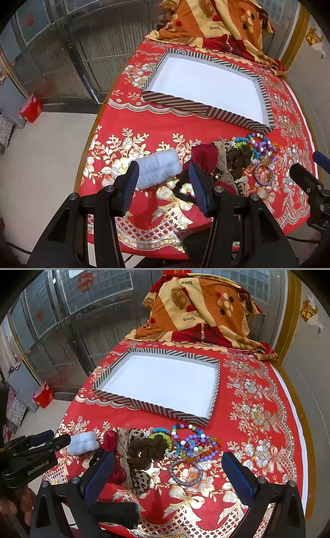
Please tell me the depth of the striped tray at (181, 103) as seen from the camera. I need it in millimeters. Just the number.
257
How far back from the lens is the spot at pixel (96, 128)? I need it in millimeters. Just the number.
244
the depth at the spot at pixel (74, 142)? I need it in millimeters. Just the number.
1120
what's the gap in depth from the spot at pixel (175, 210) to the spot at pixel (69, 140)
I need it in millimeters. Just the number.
943
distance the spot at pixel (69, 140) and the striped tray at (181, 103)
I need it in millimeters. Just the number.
1394
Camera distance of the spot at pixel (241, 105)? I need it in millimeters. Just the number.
286
